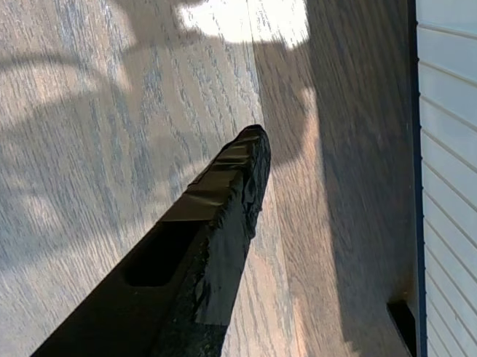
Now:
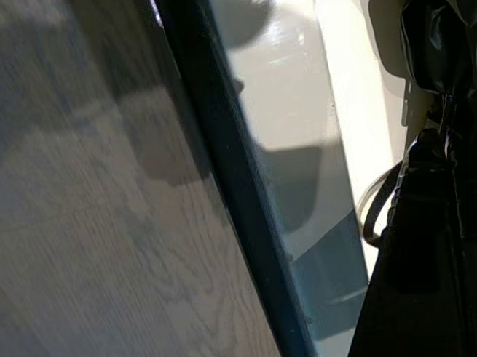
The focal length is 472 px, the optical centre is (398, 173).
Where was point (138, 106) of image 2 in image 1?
hidden
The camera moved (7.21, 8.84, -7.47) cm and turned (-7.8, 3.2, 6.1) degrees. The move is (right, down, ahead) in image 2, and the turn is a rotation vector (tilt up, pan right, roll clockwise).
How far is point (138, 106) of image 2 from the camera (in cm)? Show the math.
Same point in image 1: hidden, so can't triangulate
Estimated depth ≈ 46.8 cm
